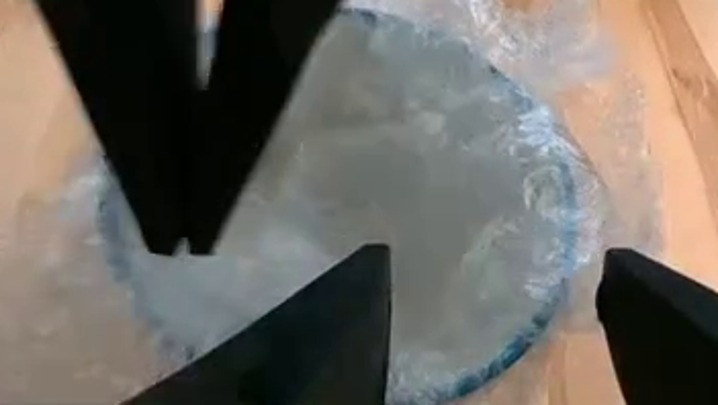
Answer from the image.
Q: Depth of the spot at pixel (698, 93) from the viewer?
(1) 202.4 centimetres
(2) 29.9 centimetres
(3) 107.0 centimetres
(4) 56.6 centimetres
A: 2
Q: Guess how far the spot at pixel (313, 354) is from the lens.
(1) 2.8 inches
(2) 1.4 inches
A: 1
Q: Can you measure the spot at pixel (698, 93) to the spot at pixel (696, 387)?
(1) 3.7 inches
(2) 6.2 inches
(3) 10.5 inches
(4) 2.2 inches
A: 3
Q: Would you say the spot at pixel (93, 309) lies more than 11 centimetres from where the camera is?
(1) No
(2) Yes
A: 2
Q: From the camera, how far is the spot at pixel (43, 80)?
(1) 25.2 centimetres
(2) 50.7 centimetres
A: 1
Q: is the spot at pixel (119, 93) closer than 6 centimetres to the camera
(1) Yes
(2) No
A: 2
